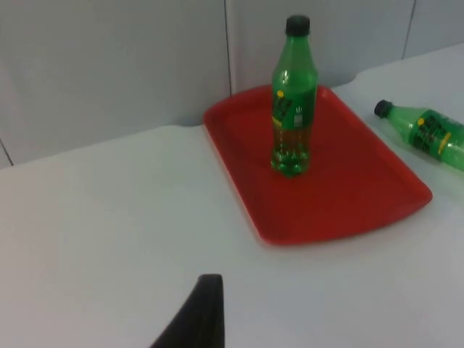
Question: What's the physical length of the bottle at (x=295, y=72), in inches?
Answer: 9.2 in

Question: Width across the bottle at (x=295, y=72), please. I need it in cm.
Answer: 5.7 cm

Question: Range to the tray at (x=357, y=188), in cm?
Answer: 66.1 cm

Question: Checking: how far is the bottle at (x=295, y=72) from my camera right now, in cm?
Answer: 57.2 cm

